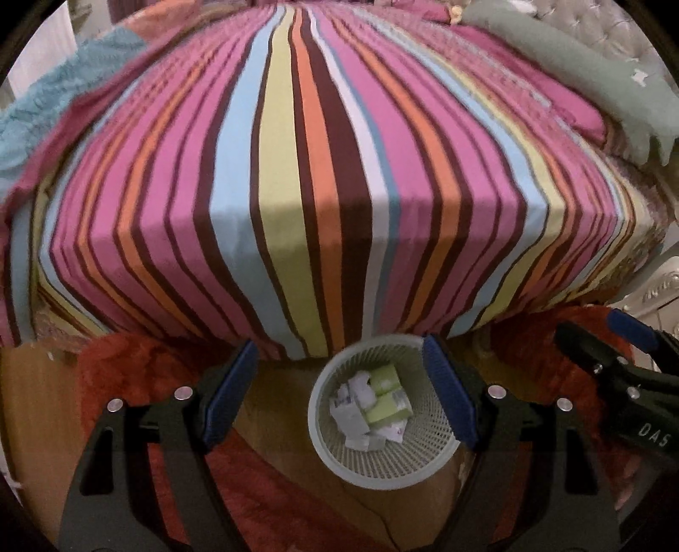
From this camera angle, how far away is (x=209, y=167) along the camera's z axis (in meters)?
0.18

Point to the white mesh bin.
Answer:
[382,467]

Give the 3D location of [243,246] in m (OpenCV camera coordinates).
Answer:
(-0.072, -0.023, 0.187)

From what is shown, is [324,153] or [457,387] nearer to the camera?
[457,387]

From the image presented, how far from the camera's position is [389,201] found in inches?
7.18

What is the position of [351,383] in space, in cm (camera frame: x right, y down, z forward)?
(2.2, 19.9, 45.7)

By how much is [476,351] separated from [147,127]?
0.81 m

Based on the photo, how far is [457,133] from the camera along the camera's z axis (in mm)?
209

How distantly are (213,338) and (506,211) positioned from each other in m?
0.36

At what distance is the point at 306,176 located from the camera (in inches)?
7.15

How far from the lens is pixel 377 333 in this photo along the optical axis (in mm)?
344

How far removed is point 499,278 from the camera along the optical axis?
279 millimetres

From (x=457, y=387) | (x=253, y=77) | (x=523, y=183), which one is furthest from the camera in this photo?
(x=253, y=77)

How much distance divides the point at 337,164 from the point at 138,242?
0.18 meters

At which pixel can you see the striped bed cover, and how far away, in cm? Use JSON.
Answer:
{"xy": [318, 191], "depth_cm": 17.9}

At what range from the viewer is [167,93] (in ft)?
0.81

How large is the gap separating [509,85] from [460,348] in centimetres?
63.3

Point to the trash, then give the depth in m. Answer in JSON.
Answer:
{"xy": [371, 408], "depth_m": 0.461}

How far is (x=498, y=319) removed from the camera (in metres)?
0.41
